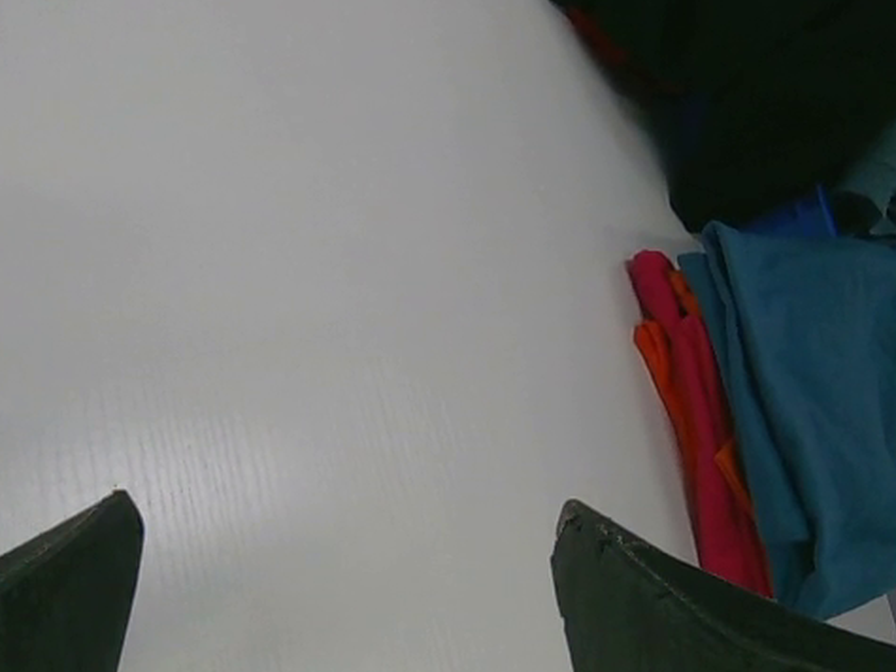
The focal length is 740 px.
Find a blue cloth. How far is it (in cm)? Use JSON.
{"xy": [808, 314], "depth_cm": 45.9}
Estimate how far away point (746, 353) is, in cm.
42.8
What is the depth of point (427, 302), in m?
0.35
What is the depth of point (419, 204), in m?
0.37
